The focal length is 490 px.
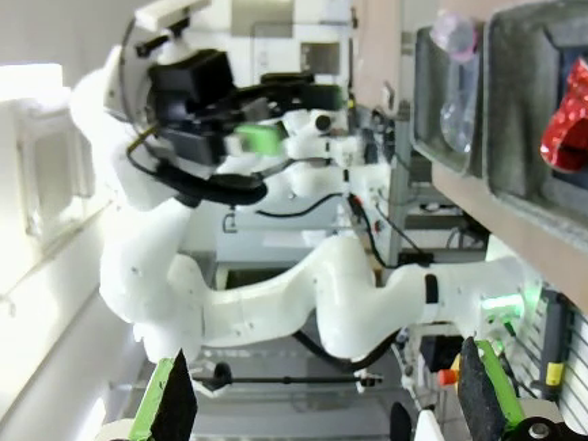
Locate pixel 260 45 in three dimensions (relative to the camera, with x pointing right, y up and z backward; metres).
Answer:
(-0.387, 1.995, -5.462)

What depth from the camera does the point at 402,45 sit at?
164.8 centimetres

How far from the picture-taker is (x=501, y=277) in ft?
2.89

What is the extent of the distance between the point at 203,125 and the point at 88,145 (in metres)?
3.18

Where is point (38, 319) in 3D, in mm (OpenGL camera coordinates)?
(-1408, -542, -2478)

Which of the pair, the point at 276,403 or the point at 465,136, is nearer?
the point at 465,136

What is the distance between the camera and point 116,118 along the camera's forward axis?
1.511 ft

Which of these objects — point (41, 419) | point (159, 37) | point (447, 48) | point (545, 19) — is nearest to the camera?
point (159, 37)

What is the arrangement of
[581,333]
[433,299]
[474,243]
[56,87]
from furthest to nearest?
[56,87] > [474,243] > [433,299] > [581,333]

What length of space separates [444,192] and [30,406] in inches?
99.94

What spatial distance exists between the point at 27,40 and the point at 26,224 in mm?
1040

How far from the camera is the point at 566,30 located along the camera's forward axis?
0.47 meters

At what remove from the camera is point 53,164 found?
109.24 inches

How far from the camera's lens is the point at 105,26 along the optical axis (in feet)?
11.60

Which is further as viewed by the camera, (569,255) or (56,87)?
(56,87)

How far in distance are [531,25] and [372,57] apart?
1.57 m

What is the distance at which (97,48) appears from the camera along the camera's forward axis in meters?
3.40

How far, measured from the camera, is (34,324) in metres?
2.45

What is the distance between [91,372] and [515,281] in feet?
10.35

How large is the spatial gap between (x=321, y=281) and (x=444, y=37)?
469 millimetres

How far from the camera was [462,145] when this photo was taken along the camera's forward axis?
758mm

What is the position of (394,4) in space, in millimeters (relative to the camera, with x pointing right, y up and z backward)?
(357, 770, -1648)

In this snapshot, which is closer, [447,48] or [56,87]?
[447,48]
